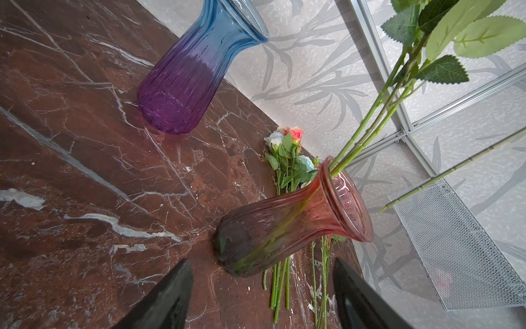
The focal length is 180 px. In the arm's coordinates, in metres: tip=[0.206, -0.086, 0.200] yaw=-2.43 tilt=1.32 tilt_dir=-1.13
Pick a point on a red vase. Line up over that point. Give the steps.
Red vase: pixel (263, 231)
Spot straight below the gripper: (123, 309)
Error right in the picture ≈ 0.105 m
Error up in the picture ≈ 0.081 m
Picture right, in the arm's axes = (cos(yaw), sin(yaw)) = (cos(-2.43), sin(-2.43)) = (-0.757, -0.653)
Picture up, in the arm's axes = (-sin(yaw), cos(yaw)) = (0.653, -0.757)
Move = error right × picture right + error up × picture up = 0.105 × (-0.757, -0.653) + 0.081 × (0.653, -0.757) = (-0.027, -0.130) m
Target = tip + move = (0.206, -0.086) + (-0.027, -0.130) = (0.179, -0.216) m
Distance to move = √((-0.027)² + (-0.130)²) = 0.133 m
Already lined up (within 0.02 m)? 0.133 ≥ 0.02, so no
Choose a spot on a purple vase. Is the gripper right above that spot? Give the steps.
Purple vase: pixel (176, 91)
Spot straight below the gripper: (123, 309)
Error right in the picture ≈ -0.062 m (measured in the arm's xy plane; from this camera angle, the point appears right of the landing spot)
Error up in the picture ≈ 0.237 m
Picture right, in the arm's axes = (cos(yaw), sin(yaw)) = (cos(-2.43), sin(-2.43)) = (-0.757, -0.653)
Picture up, in the arm's axes = (-sin(yaw), cos(yaw)) = (0.653, -0.757)
Move = error right × picture right + error up × picture up = -0.062 × (-0.757, -0.653) + 0.237 × (0.653, -0.757) = (0.202, -0.139) m
Target = tip + move = (0.206, -0.086) + (0.202, -0.139) = (0.408, -0.225) m
Distance to move = √(0.202² + (-0.139)²) = 0.245 m
Lined up (within 0.02 m)? 0.245 ≥ 0.02, so no
